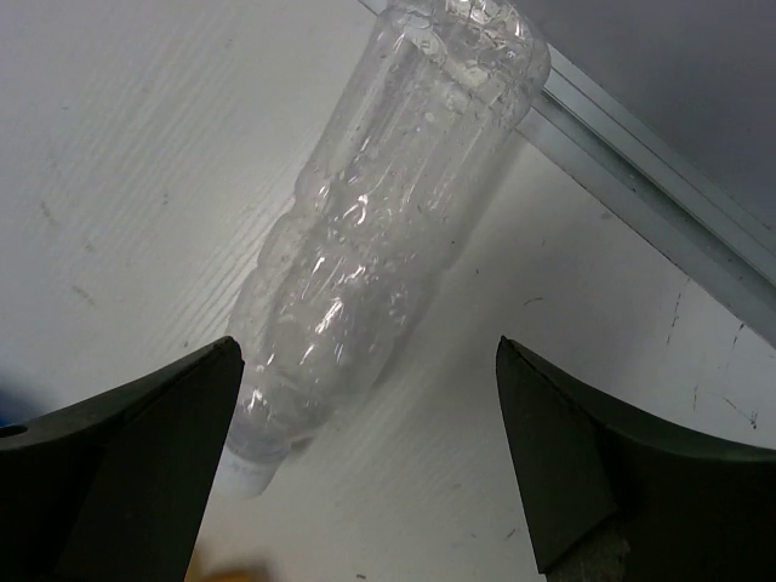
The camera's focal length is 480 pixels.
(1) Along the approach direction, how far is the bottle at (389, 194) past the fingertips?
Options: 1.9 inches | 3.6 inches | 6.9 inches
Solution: 3.6 inches
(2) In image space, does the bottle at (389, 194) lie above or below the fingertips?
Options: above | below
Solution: above
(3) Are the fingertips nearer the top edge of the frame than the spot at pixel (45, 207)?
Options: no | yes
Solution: no
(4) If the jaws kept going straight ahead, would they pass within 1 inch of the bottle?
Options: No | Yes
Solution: Yes
